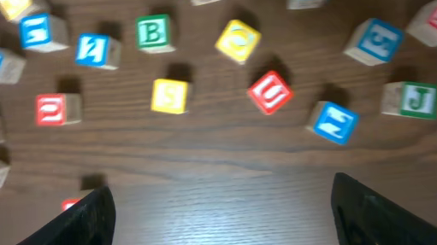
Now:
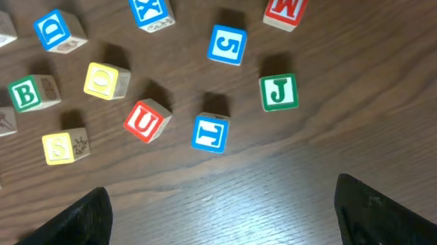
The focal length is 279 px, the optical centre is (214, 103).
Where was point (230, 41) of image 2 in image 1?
[384, 38]
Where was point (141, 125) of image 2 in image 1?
[267, 96]
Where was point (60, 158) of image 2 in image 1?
[168, 106]
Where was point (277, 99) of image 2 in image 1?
[414, 106]
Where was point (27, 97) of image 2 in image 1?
[153, 36]
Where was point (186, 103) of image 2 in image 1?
[305, 88]
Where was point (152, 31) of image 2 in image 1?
[294, 8]
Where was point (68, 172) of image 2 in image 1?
[157, 125]
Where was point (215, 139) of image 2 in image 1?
[340, 129]
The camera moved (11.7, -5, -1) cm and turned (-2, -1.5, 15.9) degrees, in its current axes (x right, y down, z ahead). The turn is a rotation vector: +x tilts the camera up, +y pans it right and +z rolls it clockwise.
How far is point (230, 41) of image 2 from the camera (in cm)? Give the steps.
Match in image 1: (384, 38)
Lens distortion: small
Corrected for the turn = (384, 38) rotated by (2, 1.5, -15.9) degrees = (370, -20)
Parallax in x = 370 − 230 = 140 px
Pixels from centre = 370 − 214 = 156 px
Depth = (focal length × move right − pixels from centre × move ahead) ÷ parallax = (279 × 11.7 − 156 × (-1)) ÷ 140 = (3264.3 − (-156)) ÷ 140 = 3420.3 ÷ 140 = 24.4 cm
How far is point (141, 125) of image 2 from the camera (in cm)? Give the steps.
Match in image 1: (267, 96)
Lens distortion: small
Corrected for the turn = (267, 96) rotated by (2, 1.5, -15.9) degrees = (269, 71)
Parallax in x = 269 − 141 = 128 px
Pixels from centre = 269 − 214 = 55 px
Depth = (focal length × move right − pixels from centre × move ahead) ÷ parallax = (279 × 11.7 − 55 × (-1)) ÷ 128 = (3264.3 − (-55)) ÷ 128 = 3319.3 ÷ 128 = 25.9 cm
